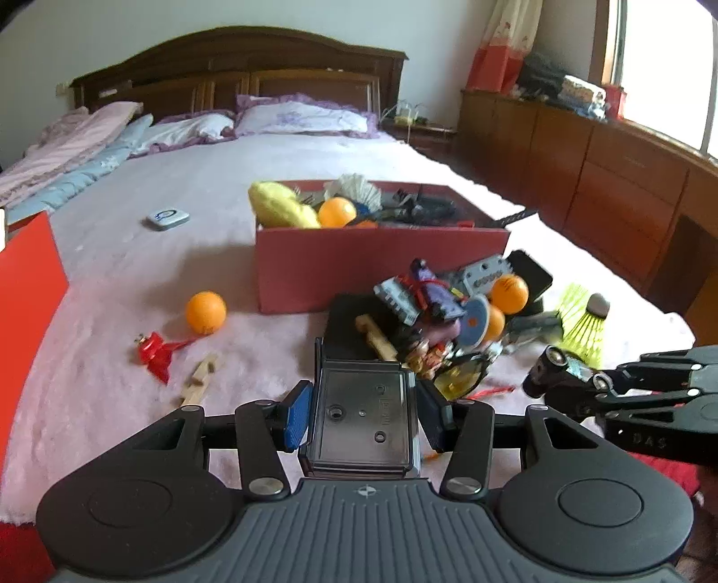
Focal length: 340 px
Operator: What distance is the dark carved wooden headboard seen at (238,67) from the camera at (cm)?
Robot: Looks like 144 centimetres.
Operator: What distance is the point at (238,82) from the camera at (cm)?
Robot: Looks like 145 centimetres.
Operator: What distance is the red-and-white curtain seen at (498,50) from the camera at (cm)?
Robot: Looks like 152 centimetres.
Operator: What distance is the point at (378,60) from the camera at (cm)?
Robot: Looks like 163 centimetres.
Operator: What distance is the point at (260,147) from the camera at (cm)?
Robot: Looks like 109 centimetres.
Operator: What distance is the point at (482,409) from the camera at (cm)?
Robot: Looks like 10 centimetres.
